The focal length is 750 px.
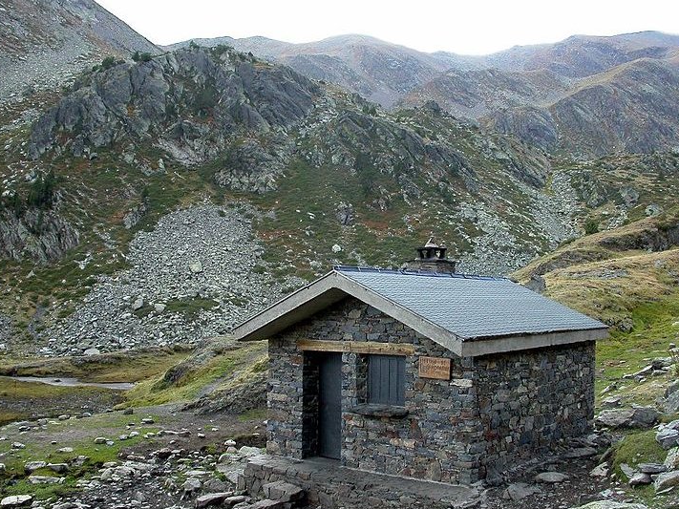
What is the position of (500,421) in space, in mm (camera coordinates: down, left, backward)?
(3238, -3127, -14599)

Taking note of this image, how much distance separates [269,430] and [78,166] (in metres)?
68.3

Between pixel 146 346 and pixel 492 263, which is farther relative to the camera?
pixel 492 263

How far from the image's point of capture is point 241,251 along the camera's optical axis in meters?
71.0

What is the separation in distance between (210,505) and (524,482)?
647 centimetres

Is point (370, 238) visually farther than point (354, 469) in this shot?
Yes

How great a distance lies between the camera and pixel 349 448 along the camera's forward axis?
1552 cm

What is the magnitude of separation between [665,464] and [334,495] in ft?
20.0

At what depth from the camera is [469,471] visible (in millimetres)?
13836

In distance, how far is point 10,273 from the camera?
6540 centimetres

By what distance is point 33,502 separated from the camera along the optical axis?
1605cm

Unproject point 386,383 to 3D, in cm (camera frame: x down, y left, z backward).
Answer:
(262, -95, -1529)

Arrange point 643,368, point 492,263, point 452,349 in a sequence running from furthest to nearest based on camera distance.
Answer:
point 492,263 > point 643,368 > point 452,349

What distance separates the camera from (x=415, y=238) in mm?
75601

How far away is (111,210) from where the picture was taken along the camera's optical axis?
74.4 m

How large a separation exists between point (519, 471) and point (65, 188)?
6749 cm

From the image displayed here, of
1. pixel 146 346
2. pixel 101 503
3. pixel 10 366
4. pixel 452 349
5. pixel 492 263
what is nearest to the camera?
pixel 452 349

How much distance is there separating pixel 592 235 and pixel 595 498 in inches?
1864

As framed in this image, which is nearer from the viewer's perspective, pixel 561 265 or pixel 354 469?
pixel 354 469

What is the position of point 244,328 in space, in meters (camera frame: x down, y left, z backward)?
(1.64, 2.10, -16.62)

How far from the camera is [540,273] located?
4609 centimetres

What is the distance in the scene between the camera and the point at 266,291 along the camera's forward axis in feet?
214

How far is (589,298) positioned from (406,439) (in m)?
20.3
